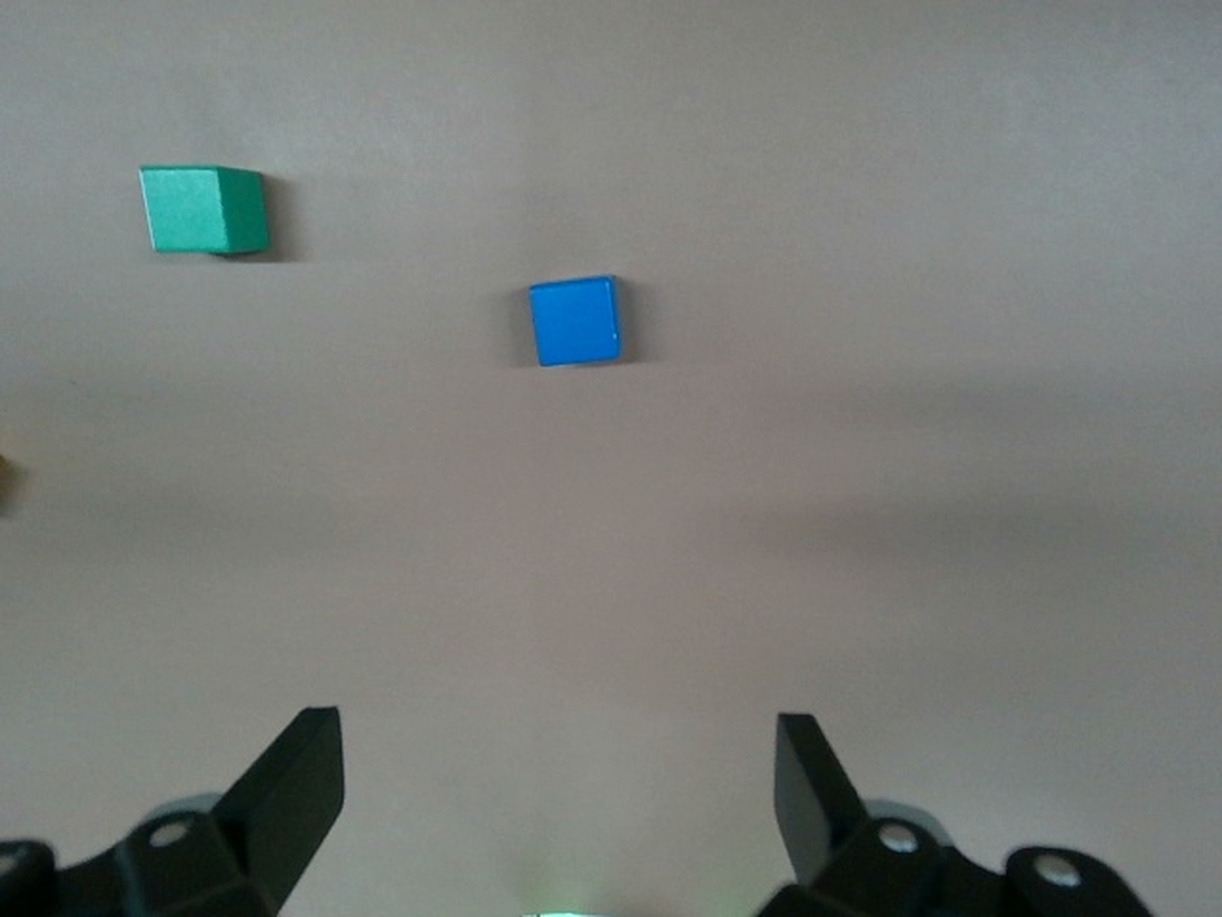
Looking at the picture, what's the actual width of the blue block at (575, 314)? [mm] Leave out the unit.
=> 52
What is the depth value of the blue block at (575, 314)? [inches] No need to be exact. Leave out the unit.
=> 18
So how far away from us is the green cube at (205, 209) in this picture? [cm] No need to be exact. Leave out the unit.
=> 44
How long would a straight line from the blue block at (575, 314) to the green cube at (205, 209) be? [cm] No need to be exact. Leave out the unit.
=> 23
